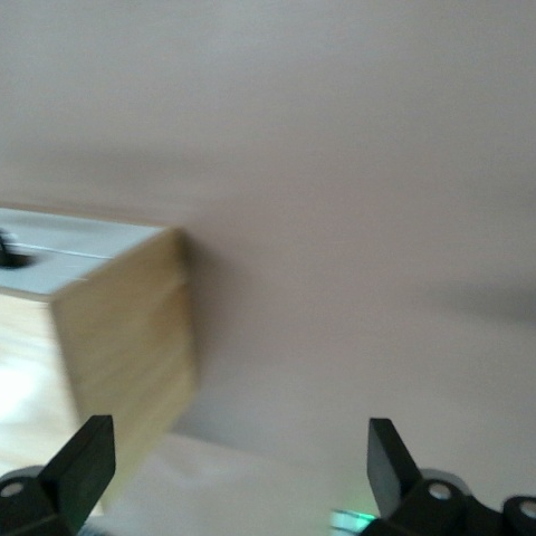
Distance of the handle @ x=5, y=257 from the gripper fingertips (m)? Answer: 0.352 m
